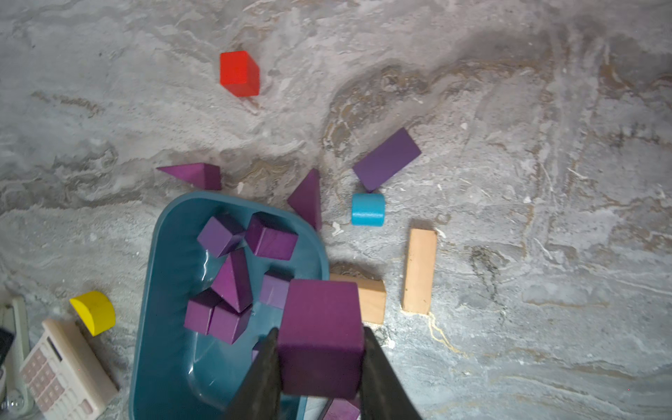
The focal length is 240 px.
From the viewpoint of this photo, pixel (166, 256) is 8.9 in away.
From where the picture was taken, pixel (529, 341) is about 8.7 in away.
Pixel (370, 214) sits 8.5 in from the camera.
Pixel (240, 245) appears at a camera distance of 10.5 in.
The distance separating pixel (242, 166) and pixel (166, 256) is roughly 4.5 in.
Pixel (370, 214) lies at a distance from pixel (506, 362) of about 7.3 in.
